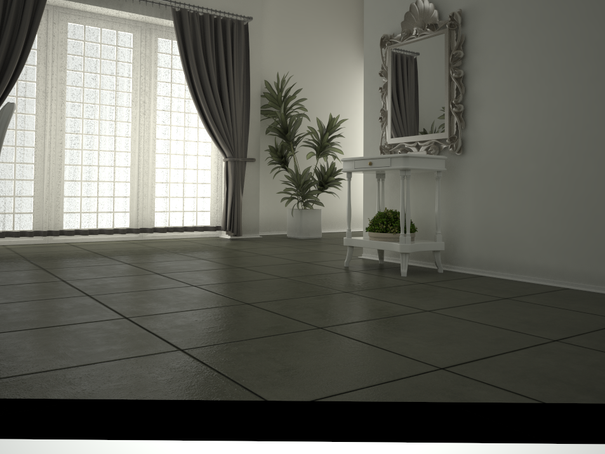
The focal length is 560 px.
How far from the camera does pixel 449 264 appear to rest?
159 inches

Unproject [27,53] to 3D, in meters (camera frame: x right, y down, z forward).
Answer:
(-2.60, -1.64, 5.15)

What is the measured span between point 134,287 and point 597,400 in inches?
93.4

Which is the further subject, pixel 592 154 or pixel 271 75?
pixel 271 75

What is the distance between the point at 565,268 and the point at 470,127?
1.12m

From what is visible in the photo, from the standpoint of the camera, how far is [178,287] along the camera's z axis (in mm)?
3177

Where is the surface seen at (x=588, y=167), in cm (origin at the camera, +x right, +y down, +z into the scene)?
(163, -34, 320)

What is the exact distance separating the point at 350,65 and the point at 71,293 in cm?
611

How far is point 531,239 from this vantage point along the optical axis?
138 inches

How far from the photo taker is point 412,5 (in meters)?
4.17

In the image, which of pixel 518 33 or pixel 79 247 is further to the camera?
pixel 79 247

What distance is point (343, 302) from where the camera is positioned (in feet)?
9.19

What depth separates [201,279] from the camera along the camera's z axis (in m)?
3.49

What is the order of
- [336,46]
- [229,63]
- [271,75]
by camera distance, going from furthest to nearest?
1. [336,46]
2. [271,75]
3. [229,63]

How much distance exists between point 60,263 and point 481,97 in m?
3.26

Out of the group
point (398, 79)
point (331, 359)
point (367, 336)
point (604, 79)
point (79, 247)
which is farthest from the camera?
point (79, 247)

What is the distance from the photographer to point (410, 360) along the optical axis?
184 cm

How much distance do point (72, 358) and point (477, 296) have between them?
204 cm

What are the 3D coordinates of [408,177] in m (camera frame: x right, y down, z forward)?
(0.70, -0.33, 3.69)

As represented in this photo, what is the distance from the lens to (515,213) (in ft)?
11.8

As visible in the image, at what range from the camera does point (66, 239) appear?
5.93 m

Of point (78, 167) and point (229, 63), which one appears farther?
point (229, 63)

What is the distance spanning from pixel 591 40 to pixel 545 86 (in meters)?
0.36
